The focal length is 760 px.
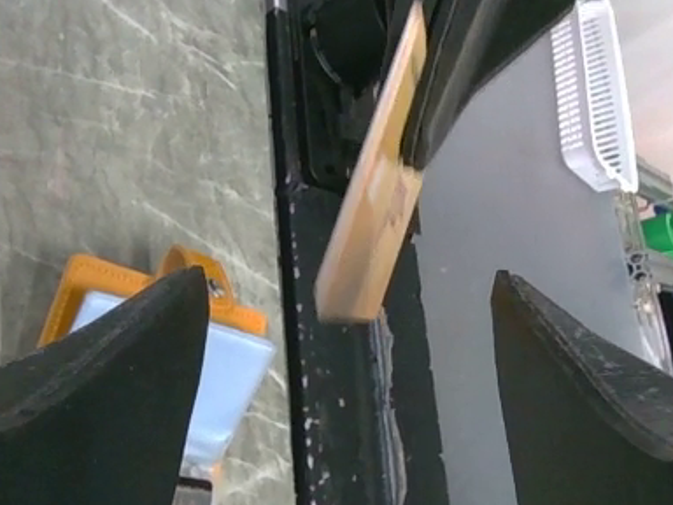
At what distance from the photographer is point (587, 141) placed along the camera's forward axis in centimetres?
75.1

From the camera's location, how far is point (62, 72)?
35.6cm

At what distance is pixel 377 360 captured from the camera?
0.464 meters

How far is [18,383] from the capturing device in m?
0.091

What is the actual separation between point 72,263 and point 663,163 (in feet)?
7.860

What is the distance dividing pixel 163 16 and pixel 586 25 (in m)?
0.558

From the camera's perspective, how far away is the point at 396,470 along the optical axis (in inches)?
17.81

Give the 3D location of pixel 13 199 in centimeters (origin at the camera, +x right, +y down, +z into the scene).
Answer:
(-13.6, -2.3, 32.6)

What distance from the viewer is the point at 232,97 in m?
0.434

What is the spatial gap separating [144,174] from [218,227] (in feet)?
0.160

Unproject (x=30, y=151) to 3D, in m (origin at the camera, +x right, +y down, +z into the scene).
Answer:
(-0.134, -0.045, 0.337)

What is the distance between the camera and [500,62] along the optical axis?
177mm

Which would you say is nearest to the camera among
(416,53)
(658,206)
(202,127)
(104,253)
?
(416,53)

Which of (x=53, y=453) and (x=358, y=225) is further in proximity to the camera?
(x=358, y=225)

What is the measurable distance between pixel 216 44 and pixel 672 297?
780mm

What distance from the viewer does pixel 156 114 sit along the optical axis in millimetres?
392

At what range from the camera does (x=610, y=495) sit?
0.075 m

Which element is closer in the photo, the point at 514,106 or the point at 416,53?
the point at 416,53

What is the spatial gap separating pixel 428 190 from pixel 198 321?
42.8cm

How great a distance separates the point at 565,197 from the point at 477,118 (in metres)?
0.155

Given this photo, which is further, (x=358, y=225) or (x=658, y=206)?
(x=658, y=206)

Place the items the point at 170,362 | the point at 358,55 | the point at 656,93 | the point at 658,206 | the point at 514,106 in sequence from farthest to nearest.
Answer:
the point at 656,93, the point at 658,206, the point at 514,106, the point at 358,55, the point at 170,362

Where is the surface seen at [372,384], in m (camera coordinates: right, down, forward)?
(0.022, 0.078, 0.458)
